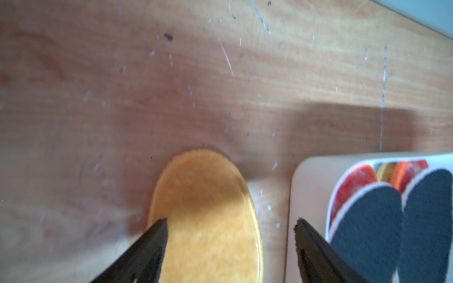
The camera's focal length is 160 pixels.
Moving straight along its axis, the tool tip reaches the level of the amber-yellow insole at (202, 197) after 0.010 m.
The planar move that aligns the end effector with the amber-yellow insole at (202, 197) is 0.017 m left and 0.012 m up.
